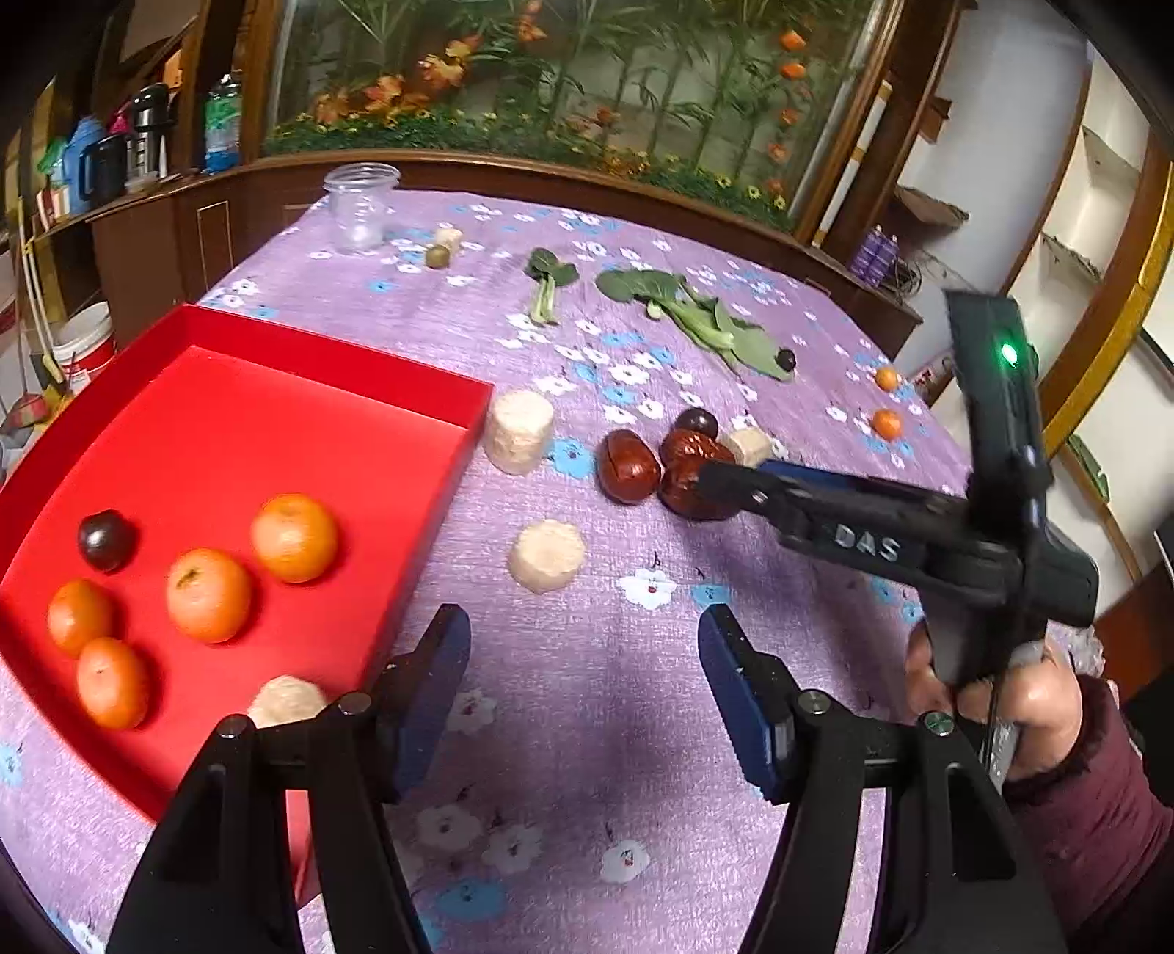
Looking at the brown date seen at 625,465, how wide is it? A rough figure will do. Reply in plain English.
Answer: My estimate is 3 cm.
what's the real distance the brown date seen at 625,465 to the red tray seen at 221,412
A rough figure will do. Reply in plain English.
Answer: Around 23 cm.
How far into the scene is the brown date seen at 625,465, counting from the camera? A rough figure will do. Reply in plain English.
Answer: Approximately 22 cm.
